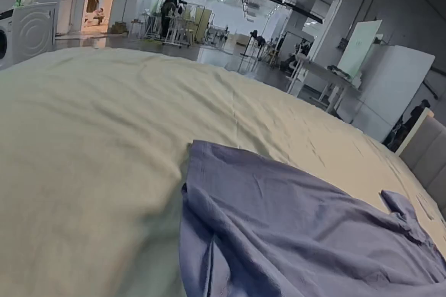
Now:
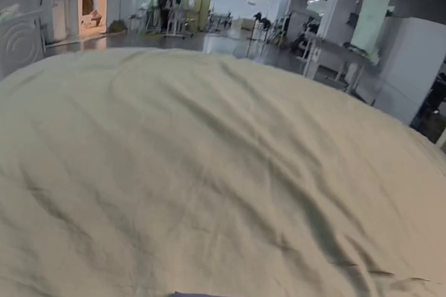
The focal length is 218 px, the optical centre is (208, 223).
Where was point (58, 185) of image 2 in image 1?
[128, 113]
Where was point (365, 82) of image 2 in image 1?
[345, 104]
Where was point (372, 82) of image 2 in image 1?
[352, 104]
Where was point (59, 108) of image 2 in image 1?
[110, 82]
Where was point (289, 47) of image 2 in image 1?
[279, 66]
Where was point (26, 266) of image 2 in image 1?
[116, 135]
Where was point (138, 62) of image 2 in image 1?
[156, 64]
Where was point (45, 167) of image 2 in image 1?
[116, 106]
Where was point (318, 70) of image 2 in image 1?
[303, 89]
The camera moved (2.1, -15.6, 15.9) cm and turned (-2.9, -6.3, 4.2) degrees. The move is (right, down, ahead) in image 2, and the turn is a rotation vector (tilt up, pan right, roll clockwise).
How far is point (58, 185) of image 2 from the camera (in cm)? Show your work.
In image 1: (128, 113)
Lens distortion: too large to triangulate
Estimated depth ≈ 16.1 cm
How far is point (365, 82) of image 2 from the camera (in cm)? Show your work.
In image 1: (345, 104)
Lens distortion: too large to triangulate
Estimated depth ≈ 259.5 cm
